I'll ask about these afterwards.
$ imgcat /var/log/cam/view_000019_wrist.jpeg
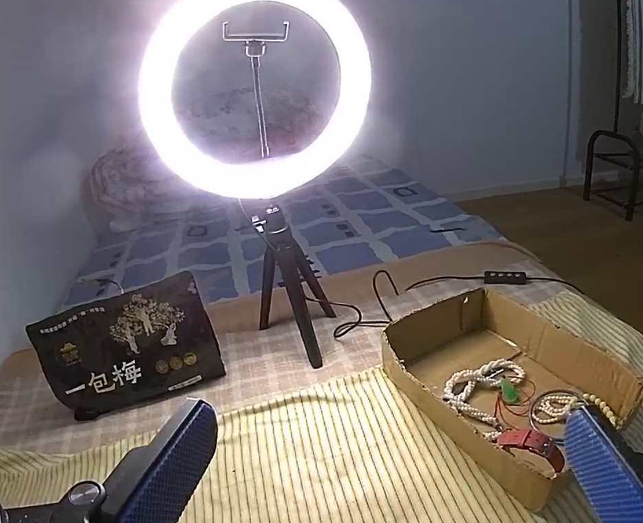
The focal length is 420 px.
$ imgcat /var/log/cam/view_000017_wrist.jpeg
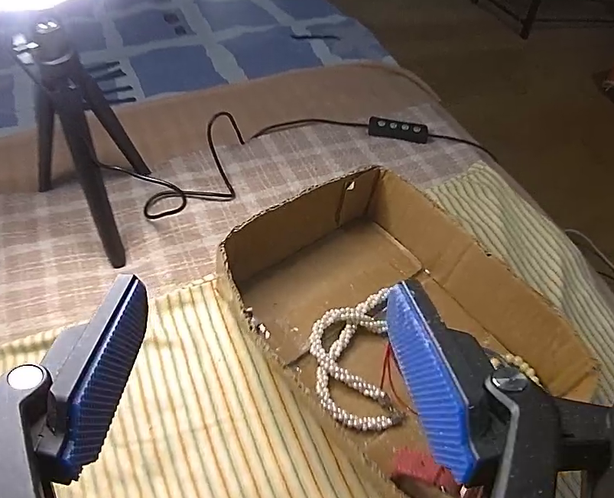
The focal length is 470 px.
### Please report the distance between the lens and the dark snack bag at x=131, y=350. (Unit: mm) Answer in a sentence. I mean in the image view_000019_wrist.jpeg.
It's 485 millimetres away.

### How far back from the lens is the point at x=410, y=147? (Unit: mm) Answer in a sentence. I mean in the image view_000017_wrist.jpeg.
The camera is 520 millimetres from the point at x=410, y=147.

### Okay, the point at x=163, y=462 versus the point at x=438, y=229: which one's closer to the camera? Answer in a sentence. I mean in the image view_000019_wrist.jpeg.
The point at x=163, y=462 sits closer.

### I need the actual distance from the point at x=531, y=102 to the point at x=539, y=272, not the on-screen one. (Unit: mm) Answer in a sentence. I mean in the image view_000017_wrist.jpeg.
It's about 1085 millimetres.

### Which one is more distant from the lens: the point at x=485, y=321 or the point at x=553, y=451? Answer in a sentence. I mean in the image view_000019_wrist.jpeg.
The more distant is the point at x=485, y=321.

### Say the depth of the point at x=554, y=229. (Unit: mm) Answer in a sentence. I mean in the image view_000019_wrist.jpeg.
It's 1604 millimetres away.

